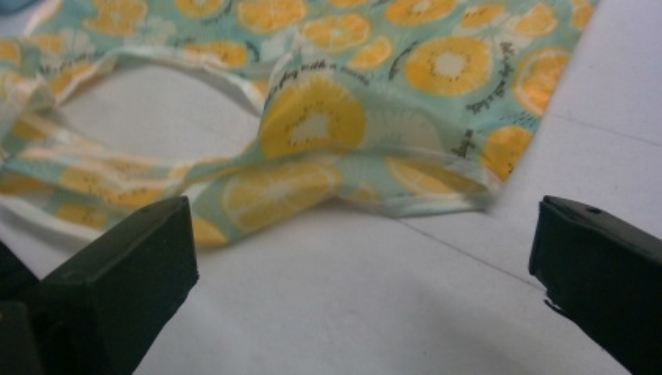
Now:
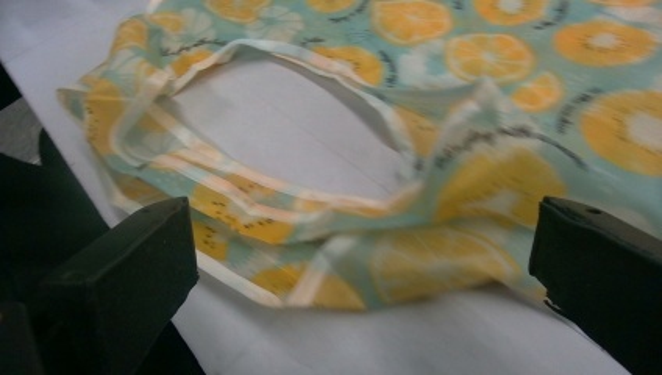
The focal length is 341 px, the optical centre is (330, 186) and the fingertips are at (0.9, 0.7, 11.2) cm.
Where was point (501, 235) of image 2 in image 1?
[334, 158]
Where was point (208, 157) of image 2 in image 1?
[87, 149]
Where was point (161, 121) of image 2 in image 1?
[40, 127]
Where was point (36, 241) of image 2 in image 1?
out of view
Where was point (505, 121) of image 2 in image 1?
[308, 59]
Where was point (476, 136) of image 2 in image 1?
[286, 76]
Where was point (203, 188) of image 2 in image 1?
[74, 169]
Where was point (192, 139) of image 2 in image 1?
[71, 138]
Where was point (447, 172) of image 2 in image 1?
[267, 109]
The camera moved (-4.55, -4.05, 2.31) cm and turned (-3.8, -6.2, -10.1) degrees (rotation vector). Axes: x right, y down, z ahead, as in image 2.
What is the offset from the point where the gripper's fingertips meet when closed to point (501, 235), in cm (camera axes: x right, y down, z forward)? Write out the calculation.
In image 1: (334, 158)
Lens distortion: small
Corrected for the turn = (334, 158) rotated by (3.8, 6.2, 10.1) degrees = (378, 139)
Disparity in x = 378 - 501 = -123 px
Pixels from centre = 378 - 330 = 48 px
Depth = (focal length × move right - pixels from centre × move ahead) / disparity = (341 × (-4.55) - 48 × 2.31) / (-123) = (-1551.55 - 110.88) / (-123) = -1662.43 / (-123) = 13.5 cm
Right of the camera = (x - centre x) × depth / focal length = (501 - 330) × 13.5 / 341 = 6.8 cm
Down from the camera = (y - centre y) × depth / focal length = (235 - 186) × 13.5 / 341 = 1.9 cm
From the fingertips = (right, down, depth) - fingertips = (6.8, 1.9, 13.5) - (0.9, 0.7, 11.2) = (5.9, 1.2, 2.3) cm
Between the fingers? no
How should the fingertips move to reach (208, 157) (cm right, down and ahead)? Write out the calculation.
In image 1: (87, 149)
Lens distortion: small
Corrected for the turn = (87, 149) rotated by (3.8, 6.2, 10.1) degrees = (147, 92)
Disparity in y = 92 - 157 = -65 px
Pixels from centre = 92 - 186 = -94 px
Depth = (focal length × move down - pixels from centre × move ahead) / disparity = (341 × (-4.05) - (-94) × 2.31) / (-65) = (-1381.05 - (-217.14)) / (-65) = -1163.91 / (-65) = 17.9 cm
Right of the camera = (x - centre x) × depth / focal length = (208 - 330) × 17.9 / 341 = -6.4 cm
Down from the camera = (y - centre y) × depth / focal length = (157 - 186) × 17.9 / 341 = -1.5 cm
From the fingertips = (right, down, depth) - fingertips = (-6.4, -1.5, 17.9) - (0.9, 0.7, 11.2) = (-7.3, -2.2, 6.7) cm
Between the fingers? no
